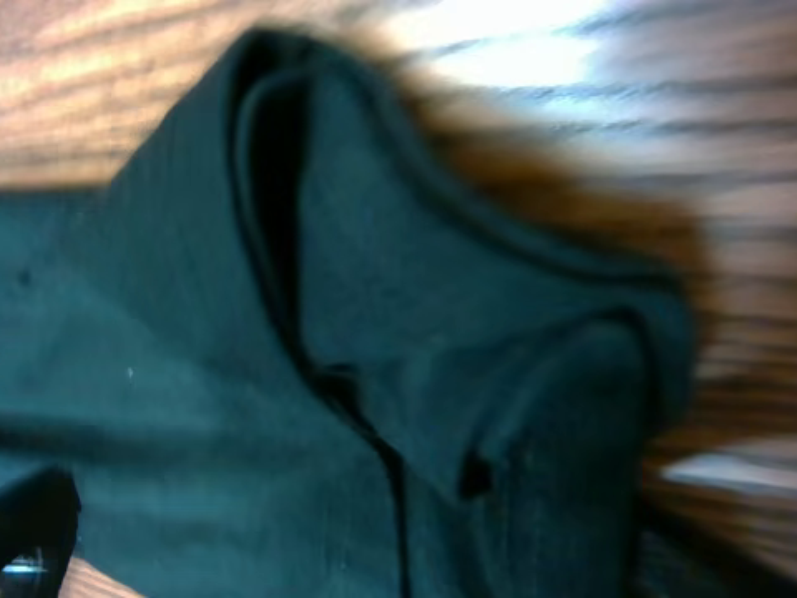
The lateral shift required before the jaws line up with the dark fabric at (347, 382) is 0.6 centimetres to the right.
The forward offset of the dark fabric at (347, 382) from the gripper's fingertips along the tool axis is 1.9 centimetres.
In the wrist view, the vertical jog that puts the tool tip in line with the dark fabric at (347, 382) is 1.1 centimetres up.
